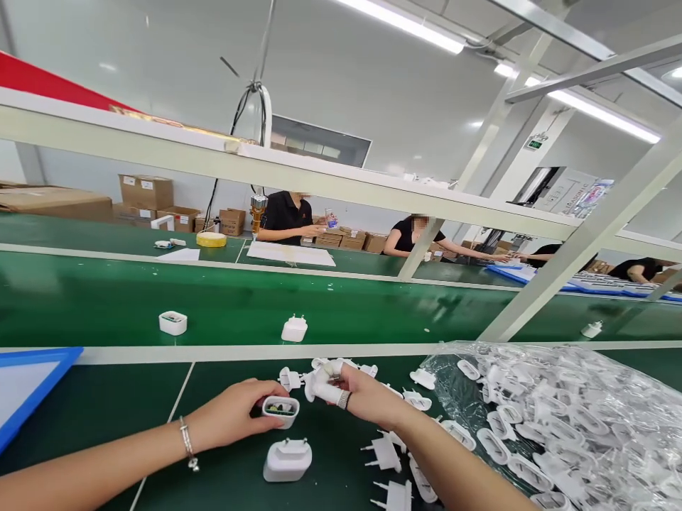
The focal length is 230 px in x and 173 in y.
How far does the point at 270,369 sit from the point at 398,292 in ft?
2.58

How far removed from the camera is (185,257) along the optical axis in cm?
79.0

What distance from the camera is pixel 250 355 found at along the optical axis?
0.42 metres

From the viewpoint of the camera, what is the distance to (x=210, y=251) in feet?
3.11

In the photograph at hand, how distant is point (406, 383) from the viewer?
0.44 metres

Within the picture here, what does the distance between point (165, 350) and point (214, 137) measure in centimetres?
47.4

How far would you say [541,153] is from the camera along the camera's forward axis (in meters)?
4.33

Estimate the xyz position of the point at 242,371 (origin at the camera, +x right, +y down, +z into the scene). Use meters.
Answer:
(-0.199, 0.307, 0.440)

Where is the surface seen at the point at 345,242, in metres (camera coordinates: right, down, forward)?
(0.083, -0.303, 4.111)

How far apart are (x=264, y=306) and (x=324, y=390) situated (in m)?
0.73

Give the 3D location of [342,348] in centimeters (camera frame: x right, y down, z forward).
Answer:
(0.2, 25.2, 46.2)

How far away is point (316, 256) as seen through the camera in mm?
1054

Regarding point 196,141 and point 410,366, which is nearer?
point 196,141

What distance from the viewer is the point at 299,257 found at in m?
0.99

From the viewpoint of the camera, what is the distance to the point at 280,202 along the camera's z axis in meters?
1.26

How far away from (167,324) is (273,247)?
684mm

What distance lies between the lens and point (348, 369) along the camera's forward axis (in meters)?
0.31

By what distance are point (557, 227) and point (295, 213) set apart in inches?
45.17

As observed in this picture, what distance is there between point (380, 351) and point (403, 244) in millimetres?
1277
